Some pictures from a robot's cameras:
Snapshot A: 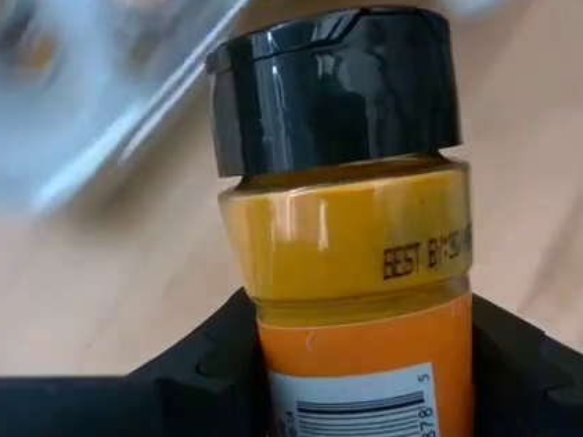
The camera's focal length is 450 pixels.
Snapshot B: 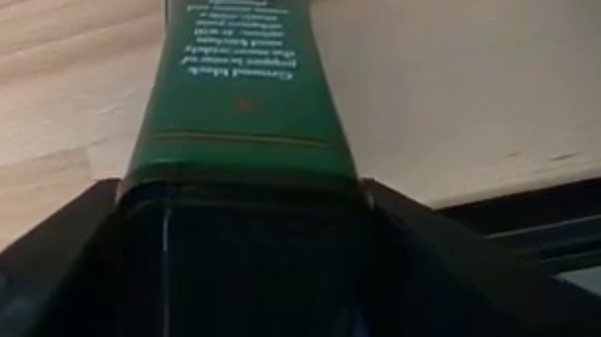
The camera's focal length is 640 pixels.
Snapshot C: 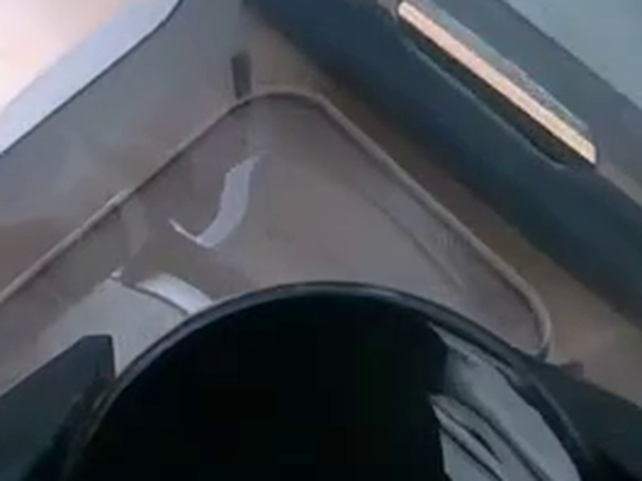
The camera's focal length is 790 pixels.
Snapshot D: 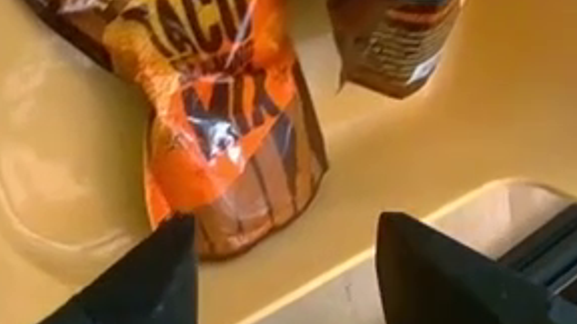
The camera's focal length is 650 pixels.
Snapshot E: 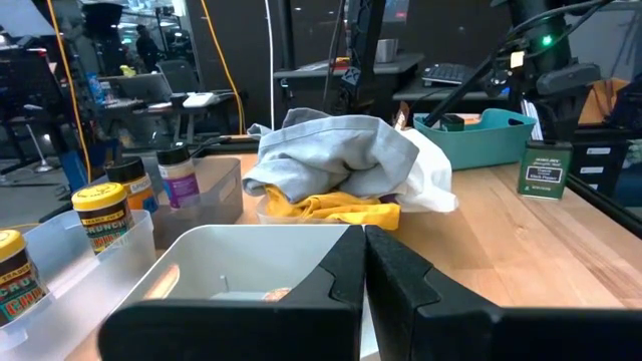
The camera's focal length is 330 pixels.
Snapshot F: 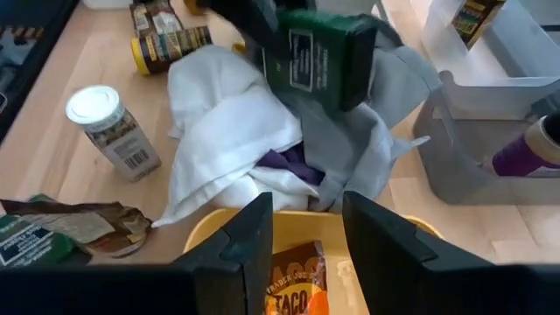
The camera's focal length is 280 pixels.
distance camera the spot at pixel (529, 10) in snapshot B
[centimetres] 16 cm
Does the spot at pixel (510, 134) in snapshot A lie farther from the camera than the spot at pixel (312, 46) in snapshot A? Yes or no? yes
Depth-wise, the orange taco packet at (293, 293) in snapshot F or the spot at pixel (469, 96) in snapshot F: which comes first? the orange taco packet at (293, 293) in snapshot F
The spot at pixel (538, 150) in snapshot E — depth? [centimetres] 47 cm
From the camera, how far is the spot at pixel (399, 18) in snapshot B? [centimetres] 15 cm
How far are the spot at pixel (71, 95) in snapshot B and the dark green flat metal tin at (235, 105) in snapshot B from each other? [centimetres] 8 cm
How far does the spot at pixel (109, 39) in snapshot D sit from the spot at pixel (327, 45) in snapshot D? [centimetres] 8 cm
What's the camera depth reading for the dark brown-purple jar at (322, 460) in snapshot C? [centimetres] 7 cm
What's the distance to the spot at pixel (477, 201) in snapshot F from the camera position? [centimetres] 32 cm
